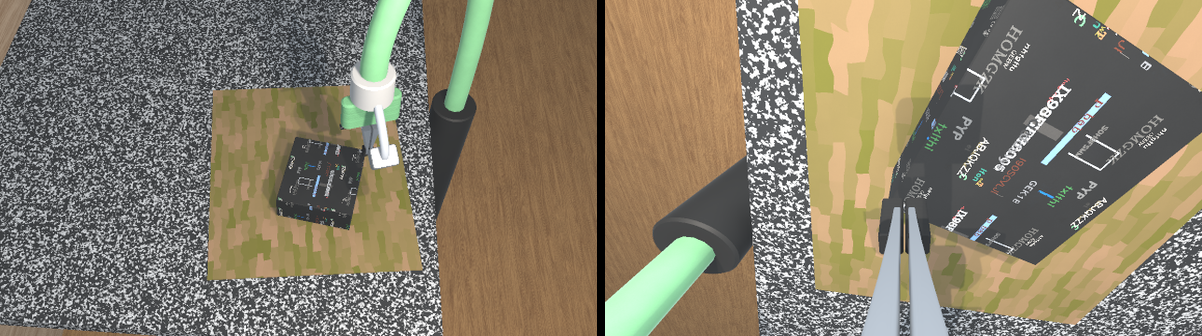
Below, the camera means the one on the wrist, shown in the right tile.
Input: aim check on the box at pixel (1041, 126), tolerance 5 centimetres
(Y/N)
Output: N
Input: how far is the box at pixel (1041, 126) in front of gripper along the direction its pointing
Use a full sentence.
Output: The forward offset of the box at pixel (1041, 126) from the gripper's fingertips along the approach axis is 5 centimetres.
